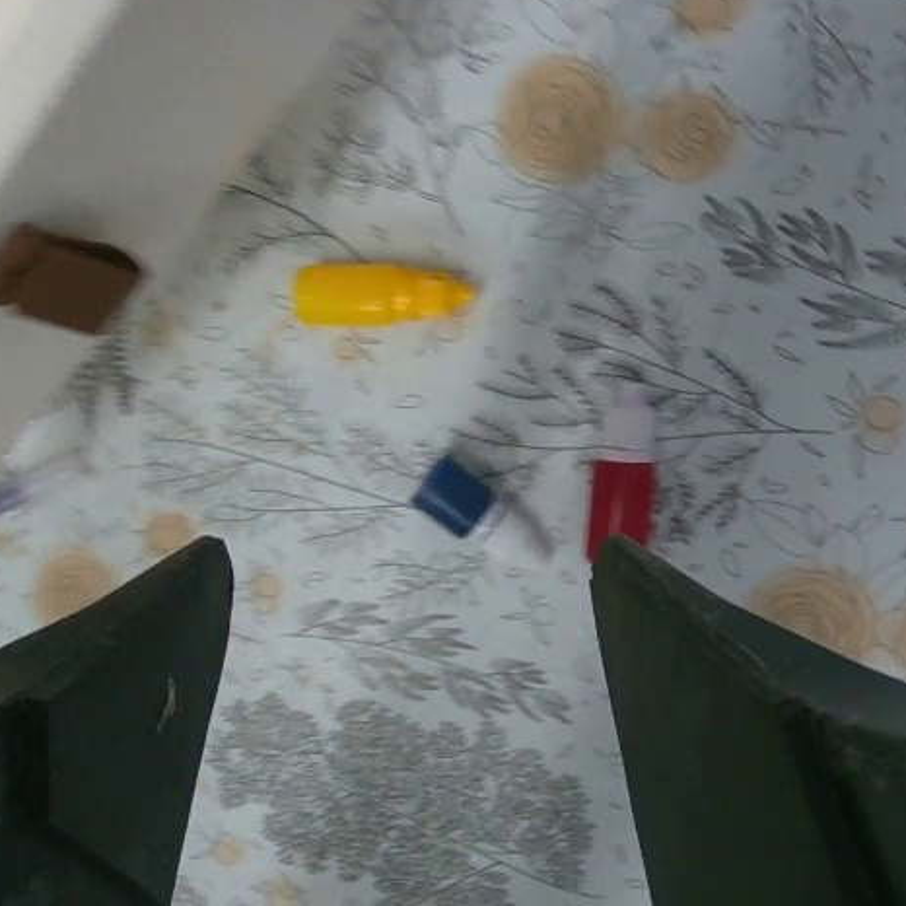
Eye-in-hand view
Query: After rotating the image a quarter turn to the left, would the blue cap seen at 455,496 sit below or above the small red bottle seen at 627,473?
Result: Below
Query: Does dragging the small red bottle seen at 627,473 leftward take it away from the middle of the image?
Result: No
